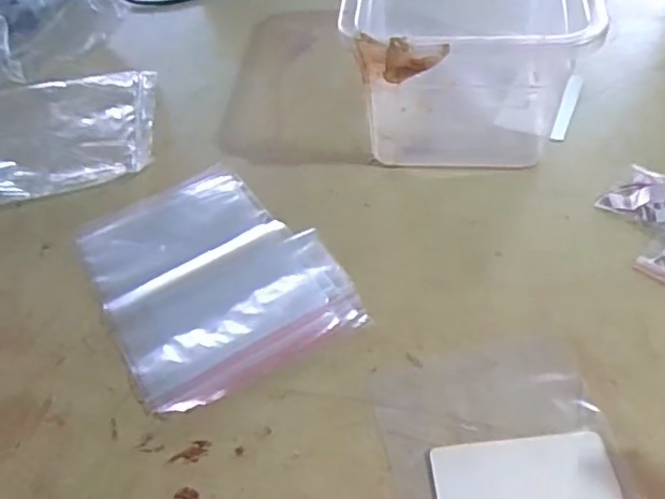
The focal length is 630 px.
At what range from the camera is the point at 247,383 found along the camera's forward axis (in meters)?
0.402

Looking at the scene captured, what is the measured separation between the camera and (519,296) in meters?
0.431

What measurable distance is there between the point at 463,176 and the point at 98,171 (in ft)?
1.027

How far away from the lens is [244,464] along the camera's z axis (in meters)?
0.370

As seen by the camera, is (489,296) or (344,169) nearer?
(489,296)

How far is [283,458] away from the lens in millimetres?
370

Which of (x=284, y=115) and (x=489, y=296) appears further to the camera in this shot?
(x=284, y=115)

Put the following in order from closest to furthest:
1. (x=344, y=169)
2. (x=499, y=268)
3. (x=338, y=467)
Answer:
(x=338, y=467), (x=499, y=268), (x=344, y=169)

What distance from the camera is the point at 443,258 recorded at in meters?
0.461

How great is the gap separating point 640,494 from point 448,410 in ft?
0.368

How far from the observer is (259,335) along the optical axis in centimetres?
42.0

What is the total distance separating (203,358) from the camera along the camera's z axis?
41.0 centimetres

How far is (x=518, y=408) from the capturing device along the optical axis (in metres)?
0.378

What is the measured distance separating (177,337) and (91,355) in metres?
0.059

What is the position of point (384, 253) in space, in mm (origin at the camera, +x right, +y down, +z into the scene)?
(39, 4, 465)

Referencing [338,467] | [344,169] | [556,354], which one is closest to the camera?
[338,467]

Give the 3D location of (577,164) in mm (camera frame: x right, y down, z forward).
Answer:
(199, -68, 511)

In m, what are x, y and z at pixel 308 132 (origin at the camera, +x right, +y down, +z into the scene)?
(-0.021, -0.104, 0.571)

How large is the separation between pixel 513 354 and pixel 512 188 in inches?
5.98

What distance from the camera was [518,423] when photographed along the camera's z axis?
1.220 feet

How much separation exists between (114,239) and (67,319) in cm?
6.8

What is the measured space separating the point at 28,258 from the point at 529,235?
38.6cm

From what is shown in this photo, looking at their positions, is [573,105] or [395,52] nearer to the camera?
[395,52]
